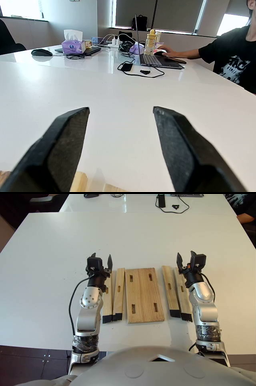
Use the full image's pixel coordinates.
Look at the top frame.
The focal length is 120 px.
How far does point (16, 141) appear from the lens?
181mm

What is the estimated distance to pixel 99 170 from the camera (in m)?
0.155

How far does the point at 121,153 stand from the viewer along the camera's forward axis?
7.03 inches

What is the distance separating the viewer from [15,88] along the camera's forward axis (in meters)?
0.323

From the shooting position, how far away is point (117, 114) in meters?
0.261

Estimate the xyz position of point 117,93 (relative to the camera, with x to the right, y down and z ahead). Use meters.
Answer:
(-0.025, -0.026, 0.346)

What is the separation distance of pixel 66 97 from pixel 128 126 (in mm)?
176

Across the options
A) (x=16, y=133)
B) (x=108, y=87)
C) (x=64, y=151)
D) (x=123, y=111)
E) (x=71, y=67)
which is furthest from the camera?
(x=71, y=67)

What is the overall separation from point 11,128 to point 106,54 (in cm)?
76.0

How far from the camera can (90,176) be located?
5.83 inches

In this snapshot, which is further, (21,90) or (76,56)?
(76,56)

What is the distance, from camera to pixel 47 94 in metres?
0.308

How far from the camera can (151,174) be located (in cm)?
15.5

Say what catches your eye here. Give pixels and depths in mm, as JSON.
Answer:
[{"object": "tissue box", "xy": [72, 43], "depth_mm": 703}]

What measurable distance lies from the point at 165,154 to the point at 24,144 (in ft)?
0.665

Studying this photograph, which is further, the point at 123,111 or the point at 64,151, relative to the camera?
the point at 123,111

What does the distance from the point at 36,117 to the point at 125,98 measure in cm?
19.6

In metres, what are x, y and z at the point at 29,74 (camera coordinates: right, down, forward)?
(-0.330, -0.098, 0.415)
